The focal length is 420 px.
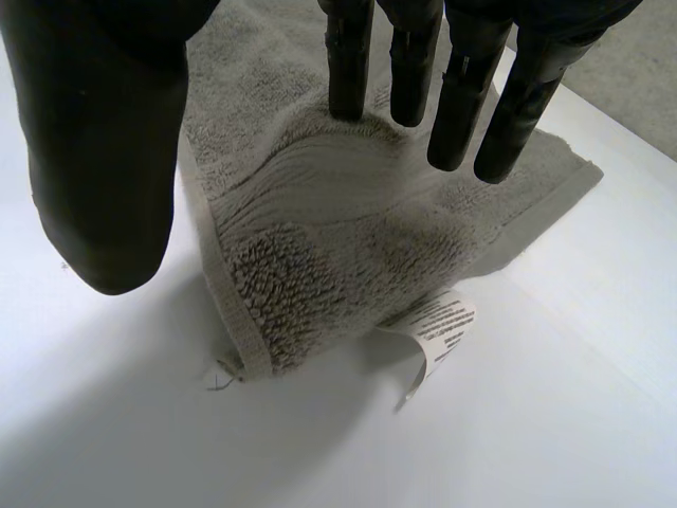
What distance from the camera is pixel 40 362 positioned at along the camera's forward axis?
20.3 centimetres

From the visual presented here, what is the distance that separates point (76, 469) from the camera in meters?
0.184

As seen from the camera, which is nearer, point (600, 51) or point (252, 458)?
point (252, 458)

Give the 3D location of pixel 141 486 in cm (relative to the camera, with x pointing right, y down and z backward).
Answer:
(-8.7, 10.6, -18.5)

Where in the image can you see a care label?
(444, 322)

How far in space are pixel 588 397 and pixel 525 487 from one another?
0.079 m

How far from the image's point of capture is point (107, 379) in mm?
206

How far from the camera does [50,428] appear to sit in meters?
0.190

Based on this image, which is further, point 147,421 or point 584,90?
point 584,90

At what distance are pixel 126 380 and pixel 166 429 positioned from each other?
1.27 inches

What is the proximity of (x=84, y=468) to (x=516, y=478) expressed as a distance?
0.219 metres

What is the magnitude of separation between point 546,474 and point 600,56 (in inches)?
24.23

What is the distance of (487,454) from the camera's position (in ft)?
0.760

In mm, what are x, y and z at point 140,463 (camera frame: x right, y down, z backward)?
(-90, 98, -190)

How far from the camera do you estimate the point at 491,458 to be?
0.757 ft

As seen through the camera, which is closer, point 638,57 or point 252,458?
point 252,458

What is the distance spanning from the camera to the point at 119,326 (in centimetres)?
22.1

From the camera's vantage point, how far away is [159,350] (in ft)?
0.717
